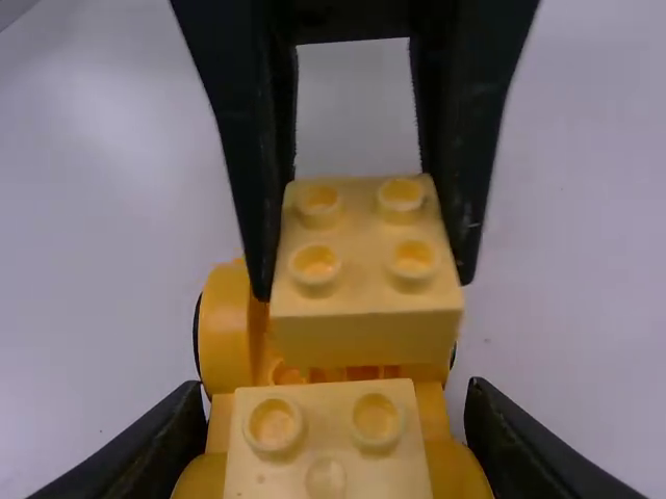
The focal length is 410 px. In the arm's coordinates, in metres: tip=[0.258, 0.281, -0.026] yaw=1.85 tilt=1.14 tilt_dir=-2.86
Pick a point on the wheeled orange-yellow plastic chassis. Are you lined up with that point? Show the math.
Wheeled orange-yellow plastic chassis: at (433, 413)
Where the gripper would land if lowered straight down: (337, 403)
Offset right in the picture ≈ 0.020 m
Offset up in the picture ≈ -0.006 m
Picture right, in the arm's axes = (cos(yaw), sin(yaw)) = (cos(1.85), sin(1.85)) = (-0.276, 0.961)
Picture up, in the arm's axes = (-sin(yaw), cos(yaw)) = (-0.961, -0.276)
Move = offset right · picture right + offset up · picture up = 0.020 · (-0.276, 0.961) + (-0.006) · (-0.961, -0.276) = (0.000, 0.021) m
Goal = tip + move = (0.258, 0.281) + (0.000, 0.021) = (0.258, 0.302) m
Length of the move = √(0.000² + 0.021²) = 0.021 m
Lined up (within 0.02 m)? 0.021 ≥ 0.02, so no
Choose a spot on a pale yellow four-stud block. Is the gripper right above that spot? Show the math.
Pale yellow four-stud block: at (368, 260)
Where the gripper would land if lowered straight down: (337, 403)
Offset right in the picture ≈ 0.007 m
Offset up in the picture ≈ 0.014 m
Picture right, in the arm's axes = (cos(yaw), sin(yaw)) = (cos(1.85), sin(1.85)) = (-0.276, 0.961)
Picture up, in the arm's axes = (-sin(yaw), cos(yaw)) = (-0.961, -0.276)
Move = offset right · picture right + offset up · picture up = 0.007 · (-0.276, 0.961) + 0.014 · (-0.961, -0.276) = (-0.015, 0.003) m
Goal = tip + move = (0.258, 0.281) + (-0.015, 0.003) = (0.243, 0.284) m
Length of the move = √((-0.015)² + 0.003²) = 0.015 m
Lined up (within 0.02 m)? 0.015 < 0.02, so yes
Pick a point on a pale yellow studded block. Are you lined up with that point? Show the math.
Pale yellow studded block: at (327, 447)
Where the gripper would land if lowered straight down: (337, 403)
Offset right in the picture ≈ -0.001 m
Offset up in the picture ≈ -0.015 m
Picture right, in the arm's axes = (cos(yaw), sin(yaw)) = (cos(1.85), sin(1.85)) = (-0.276, 0.961)
Picture up, in the arm's axes = (-sin(yaw), cos(yaw)) = (-0.961, -0.276)
Move = offset right · picture right + offset up · picture up = -0.001 · (-0.276, 0.961) + (-0.015) · (-0.961, -0.276) = (0.015, 0.003) m
Goal = tip + move = (0.258, 0.281) + (0.015, 0.003) = (0.273, 0.284) m
Length of the move = √(0.015² + 0.003²) = 0.015 m
Lined up (within 0.02 m)? 0.015 < 0.02, so yes
